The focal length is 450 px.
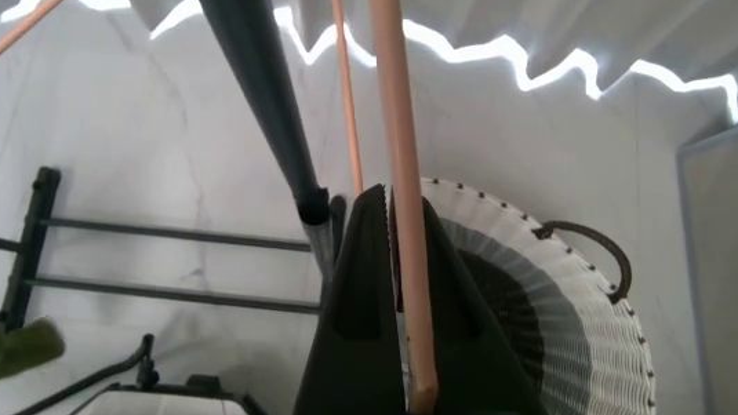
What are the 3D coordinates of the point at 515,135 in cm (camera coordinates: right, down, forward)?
(38.6, -18.9, 119.8)

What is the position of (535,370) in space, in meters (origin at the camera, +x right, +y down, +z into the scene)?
(0.336, 0.328, 0.904)

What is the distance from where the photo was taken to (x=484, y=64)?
4.069 ft

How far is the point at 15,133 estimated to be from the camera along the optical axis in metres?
1.112

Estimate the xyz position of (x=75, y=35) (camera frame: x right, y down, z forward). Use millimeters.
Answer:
(-800, -471, 1183)

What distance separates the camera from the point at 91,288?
3.387 feet

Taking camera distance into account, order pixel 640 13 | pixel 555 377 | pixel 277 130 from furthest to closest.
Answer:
pixel 640 13
pixel 555 377
pixel 277 130

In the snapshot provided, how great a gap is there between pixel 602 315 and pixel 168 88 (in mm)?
1112

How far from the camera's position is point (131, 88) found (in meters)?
1.157

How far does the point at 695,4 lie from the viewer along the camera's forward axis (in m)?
0.945

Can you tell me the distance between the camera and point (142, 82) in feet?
3.820

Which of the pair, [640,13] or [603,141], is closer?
[640,13]

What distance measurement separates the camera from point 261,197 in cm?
111.2

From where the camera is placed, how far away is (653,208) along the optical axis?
1175mm

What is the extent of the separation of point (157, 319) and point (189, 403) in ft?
1.135

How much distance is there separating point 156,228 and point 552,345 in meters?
0.919

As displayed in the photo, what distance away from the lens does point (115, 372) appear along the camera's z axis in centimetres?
99.6

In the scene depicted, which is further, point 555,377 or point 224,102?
point 224,102

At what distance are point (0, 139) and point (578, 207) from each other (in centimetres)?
149.6

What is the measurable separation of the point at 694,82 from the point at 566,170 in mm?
458

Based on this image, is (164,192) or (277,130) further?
(164,192)

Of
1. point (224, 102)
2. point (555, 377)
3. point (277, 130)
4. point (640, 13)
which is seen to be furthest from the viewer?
point (224, 102)

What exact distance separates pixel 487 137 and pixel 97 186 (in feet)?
3.305
